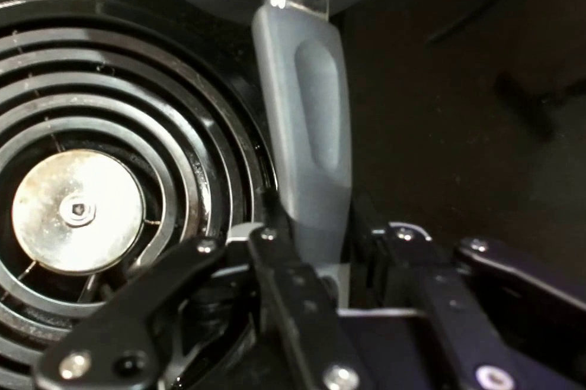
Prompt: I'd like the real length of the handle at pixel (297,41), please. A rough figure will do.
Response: 94mm.

